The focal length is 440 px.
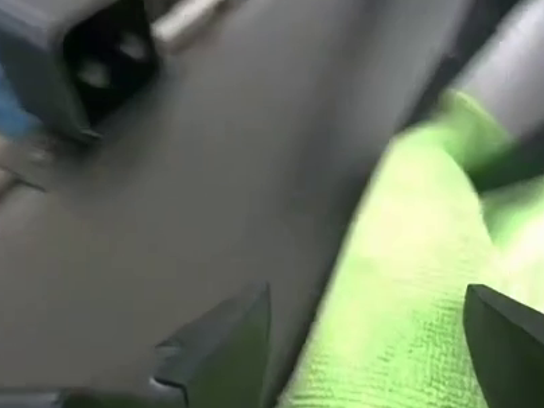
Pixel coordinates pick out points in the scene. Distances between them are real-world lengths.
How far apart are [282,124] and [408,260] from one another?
0.287ft

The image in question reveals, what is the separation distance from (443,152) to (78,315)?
13.1 centimetres

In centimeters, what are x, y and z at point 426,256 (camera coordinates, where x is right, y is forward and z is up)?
(4.5, 12.4, -1.5)

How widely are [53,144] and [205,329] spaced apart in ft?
0.387

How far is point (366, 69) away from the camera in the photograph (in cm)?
21.5

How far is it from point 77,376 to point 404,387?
0.294 feet

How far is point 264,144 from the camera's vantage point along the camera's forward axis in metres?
0.180

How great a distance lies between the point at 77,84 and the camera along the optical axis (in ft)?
0.473

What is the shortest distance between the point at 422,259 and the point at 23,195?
130mm

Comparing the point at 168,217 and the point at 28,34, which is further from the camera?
the point at 168,217

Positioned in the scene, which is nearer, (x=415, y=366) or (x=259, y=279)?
(x=415, y=366)

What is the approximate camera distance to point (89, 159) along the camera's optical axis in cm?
16.5

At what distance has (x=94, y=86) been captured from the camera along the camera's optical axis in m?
0.151

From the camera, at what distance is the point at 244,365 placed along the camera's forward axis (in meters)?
0.080

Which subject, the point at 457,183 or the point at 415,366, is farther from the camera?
the point at 457,183

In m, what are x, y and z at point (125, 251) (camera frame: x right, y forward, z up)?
(-0.047, 0.149, -0.015)

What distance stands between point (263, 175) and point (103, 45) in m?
0.068

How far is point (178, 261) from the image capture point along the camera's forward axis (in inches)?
5.86

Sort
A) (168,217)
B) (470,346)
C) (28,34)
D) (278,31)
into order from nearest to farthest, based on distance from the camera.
(470,346) → (28,34) → (168,217) → (278,31)

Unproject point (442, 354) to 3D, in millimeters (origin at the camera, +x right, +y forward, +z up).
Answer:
(44, 107, -39)

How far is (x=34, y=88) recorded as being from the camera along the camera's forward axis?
0.145 m

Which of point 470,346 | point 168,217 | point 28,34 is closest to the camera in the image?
point 470,346

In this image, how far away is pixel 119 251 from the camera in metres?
0.148
